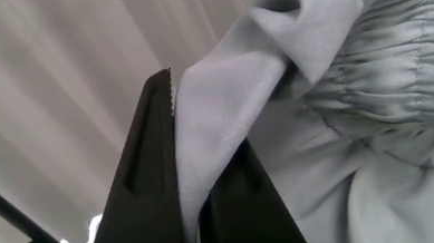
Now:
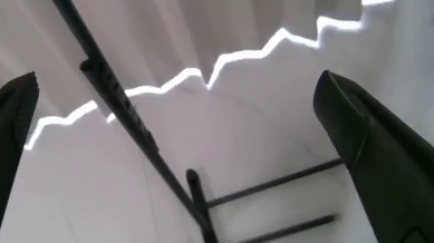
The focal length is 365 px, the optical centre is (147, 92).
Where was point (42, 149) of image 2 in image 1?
out of view
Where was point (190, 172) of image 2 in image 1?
out of view
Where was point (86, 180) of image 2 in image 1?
out of view
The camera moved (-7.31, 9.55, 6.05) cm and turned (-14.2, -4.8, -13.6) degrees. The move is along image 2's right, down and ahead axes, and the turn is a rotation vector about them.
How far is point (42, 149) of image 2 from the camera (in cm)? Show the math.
Same point in image 1: out of view, so can't triangulate
Estimated depth ≈ 143.1 cm
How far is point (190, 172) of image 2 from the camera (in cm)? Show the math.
Same point in image 1: out of view, so can't triangulate
Estimated depth ≈ 113.8 cm
